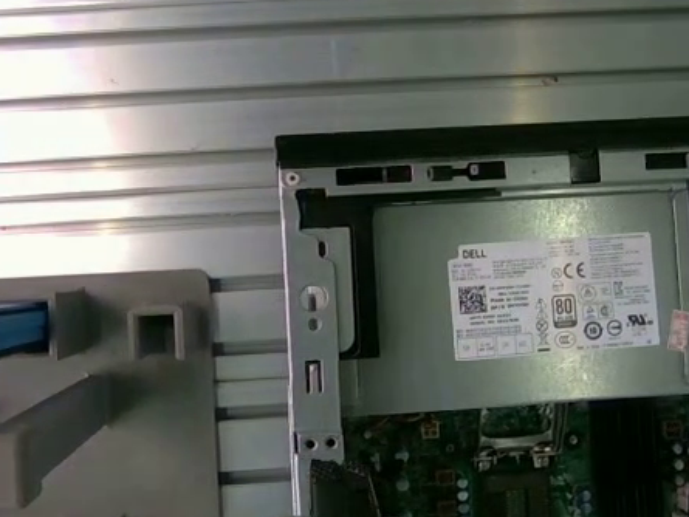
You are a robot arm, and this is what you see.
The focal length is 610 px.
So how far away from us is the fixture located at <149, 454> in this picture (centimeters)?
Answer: About 36.5 centimeters.
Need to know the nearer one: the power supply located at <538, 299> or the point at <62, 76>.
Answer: Looks like the power supply located at <538, 299>.
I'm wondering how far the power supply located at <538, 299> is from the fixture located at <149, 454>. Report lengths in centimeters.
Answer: It comes to 25.4 centimeters.
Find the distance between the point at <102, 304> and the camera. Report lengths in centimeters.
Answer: The depth is 36.5 centimeters.
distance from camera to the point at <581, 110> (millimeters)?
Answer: Roughly 397 millimeters from the viewpoint.
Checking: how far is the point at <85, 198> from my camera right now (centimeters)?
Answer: Maybe 36.9 centimeters.
